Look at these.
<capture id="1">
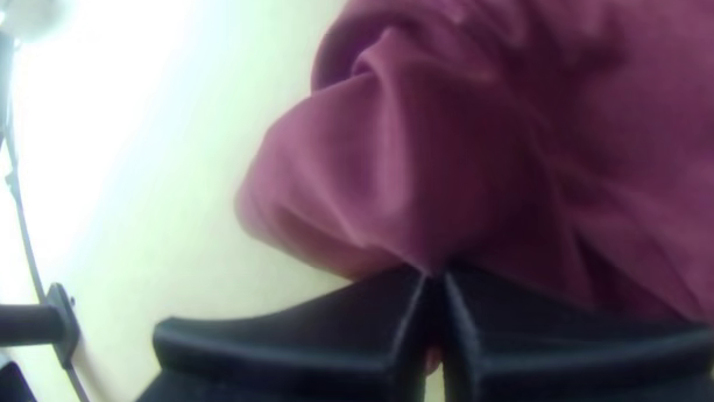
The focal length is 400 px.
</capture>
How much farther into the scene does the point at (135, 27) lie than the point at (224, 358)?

Around 176 mm.

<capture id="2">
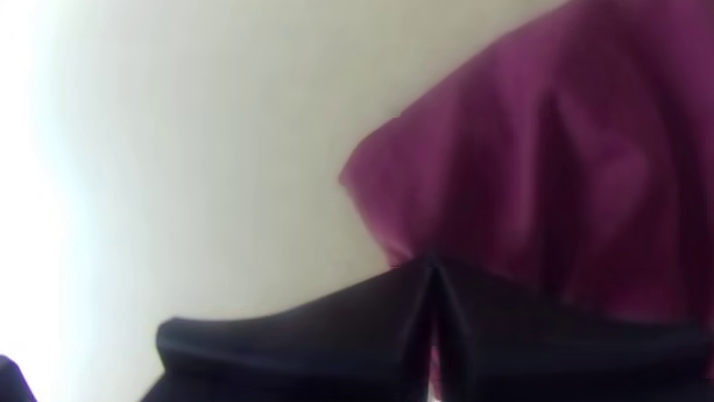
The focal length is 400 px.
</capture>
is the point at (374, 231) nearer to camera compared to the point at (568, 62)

No.

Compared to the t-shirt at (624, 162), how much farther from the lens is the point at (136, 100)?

Around 106 mm.

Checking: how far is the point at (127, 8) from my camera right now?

Around 239 mm.

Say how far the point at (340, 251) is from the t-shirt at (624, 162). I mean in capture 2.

Around 111 mm.

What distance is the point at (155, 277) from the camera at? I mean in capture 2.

Around 194 mm.

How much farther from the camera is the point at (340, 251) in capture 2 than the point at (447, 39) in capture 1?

41 mm.

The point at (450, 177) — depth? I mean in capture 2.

Around 135 mm.

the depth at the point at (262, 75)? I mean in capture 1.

Around 168 mm.

